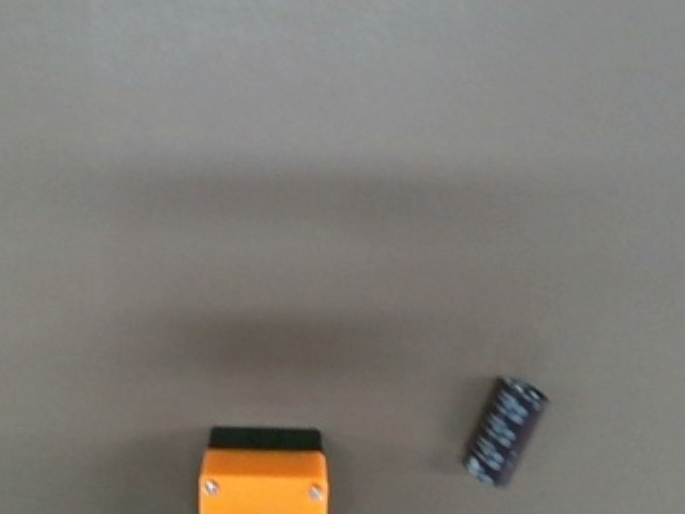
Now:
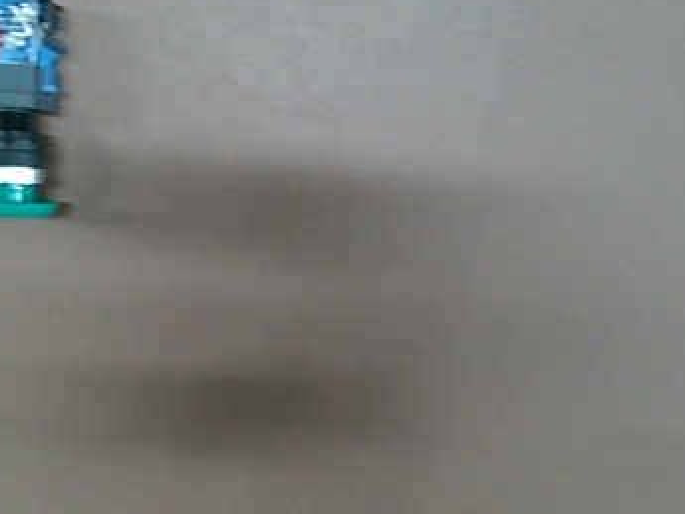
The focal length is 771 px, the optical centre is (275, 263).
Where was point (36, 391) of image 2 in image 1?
out of view
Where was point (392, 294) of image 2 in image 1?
[40, 91]
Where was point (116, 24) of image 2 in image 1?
out of view
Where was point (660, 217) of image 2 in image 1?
[210, 17]
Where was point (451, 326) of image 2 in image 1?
[84, 109]
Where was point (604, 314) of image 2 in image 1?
[186, 90]
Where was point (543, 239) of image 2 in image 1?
[134, 40]
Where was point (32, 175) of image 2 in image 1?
out of view
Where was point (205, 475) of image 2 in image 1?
out of view
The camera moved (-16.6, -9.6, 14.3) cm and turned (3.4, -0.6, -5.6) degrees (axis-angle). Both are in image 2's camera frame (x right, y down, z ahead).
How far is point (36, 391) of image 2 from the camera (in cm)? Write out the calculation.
In image 1: out of view, so can't triangulate
Depth ≈ 31.4 cm
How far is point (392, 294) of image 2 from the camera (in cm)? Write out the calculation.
In image 1: (40, 91)
Lens distortion: small
Without the rotation = (40, 91) rotated by (-3.4, 0.6, 5.6) degrees = (67, 118)
Shift in x = 67 - 392 = -325 px
Pixels from centre = 67 - 275 = -208 px
Depth = (focal length × move right - pixels from centre × move ahead) / shift = (771 × (-16.6) - (-208) × 14.3) / (-325) = (-12798.6 - (-2974.4)) / (-325) = -9824.2 / (-325) = 30.2 cm
